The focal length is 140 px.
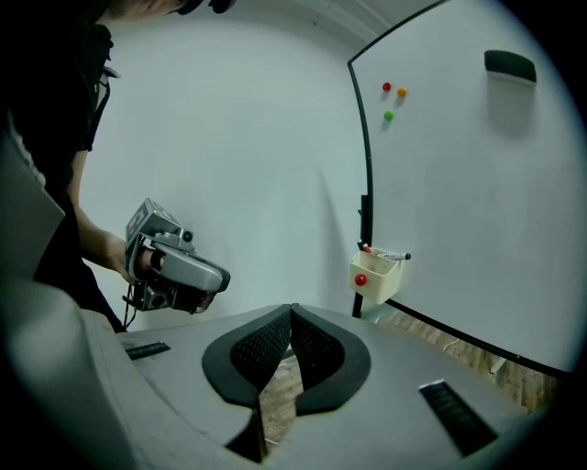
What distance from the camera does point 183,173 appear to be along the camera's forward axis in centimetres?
52.9

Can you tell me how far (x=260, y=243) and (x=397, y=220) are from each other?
2.048ft

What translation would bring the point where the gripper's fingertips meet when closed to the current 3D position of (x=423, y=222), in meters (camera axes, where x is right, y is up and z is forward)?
(0.315, 0.078, 0.153)

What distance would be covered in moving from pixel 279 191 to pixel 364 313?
140.2 cm

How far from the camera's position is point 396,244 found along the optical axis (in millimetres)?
331

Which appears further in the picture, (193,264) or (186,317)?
(186,317)

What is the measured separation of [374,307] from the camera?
1.214 metres

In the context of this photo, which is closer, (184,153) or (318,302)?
(184,153)

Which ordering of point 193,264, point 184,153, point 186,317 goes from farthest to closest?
point 186,317, point 184,153, point 193,264

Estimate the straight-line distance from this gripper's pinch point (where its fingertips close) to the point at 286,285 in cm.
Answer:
77.8

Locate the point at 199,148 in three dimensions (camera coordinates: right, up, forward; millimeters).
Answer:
(-462, 416, 539)

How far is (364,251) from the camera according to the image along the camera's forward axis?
0.376 metres

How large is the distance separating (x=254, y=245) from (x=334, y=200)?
23.39 inches

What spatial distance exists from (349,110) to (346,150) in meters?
0.419

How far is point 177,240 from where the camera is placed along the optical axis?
165mm

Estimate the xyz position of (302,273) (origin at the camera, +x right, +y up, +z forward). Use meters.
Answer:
(0.053, -0.256, 0.870)

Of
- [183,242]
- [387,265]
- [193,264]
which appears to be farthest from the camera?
[387,265]

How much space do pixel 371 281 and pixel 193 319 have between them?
2.938ft

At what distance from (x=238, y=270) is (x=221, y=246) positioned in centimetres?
15.7

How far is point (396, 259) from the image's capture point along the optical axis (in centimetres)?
29.3

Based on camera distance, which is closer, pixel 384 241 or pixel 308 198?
pixel 384 241

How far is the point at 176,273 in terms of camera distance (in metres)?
0.118

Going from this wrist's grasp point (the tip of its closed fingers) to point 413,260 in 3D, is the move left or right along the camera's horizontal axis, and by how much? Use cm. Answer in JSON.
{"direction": "right", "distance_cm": 31.1}

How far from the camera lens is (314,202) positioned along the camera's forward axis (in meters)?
0.843

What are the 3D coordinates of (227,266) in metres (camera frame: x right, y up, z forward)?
(-0.343, -0.174, 0.671)

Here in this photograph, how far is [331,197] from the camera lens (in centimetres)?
89.7

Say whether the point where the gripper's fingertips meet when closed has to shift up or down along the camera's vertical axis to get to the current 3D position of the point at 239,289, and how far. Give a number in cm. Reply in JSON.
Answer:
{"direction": "down", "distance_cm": 26.0}
